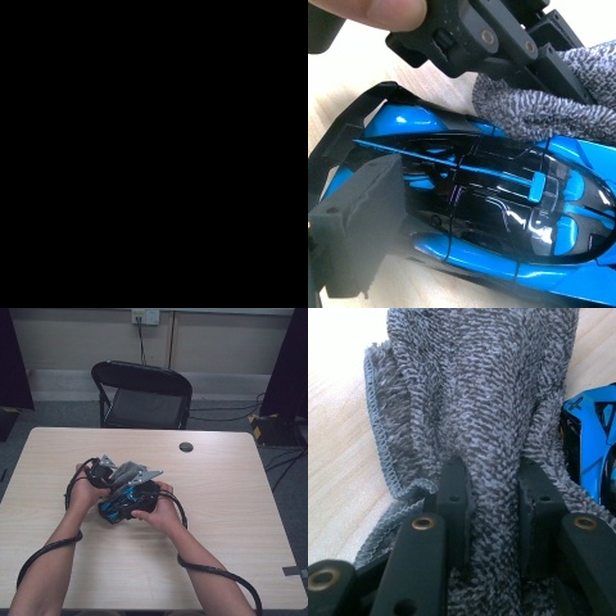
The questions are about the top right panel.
Prompt: Ranking the blue toy car @ (x=500, y=217) and the point at (x=380, y=277) by distance from the camera, which comes out farther?
Response: point at (x=380, y=277)

Prompt: Do you think the point at (x=579, y=186) or the point at (x=393, y=223) is closer to the camera?
Response: point at (x=393, y=223)

Prompt: Is the point at (x=580, y=68) less than 5 cm from the camera?
Response: No.

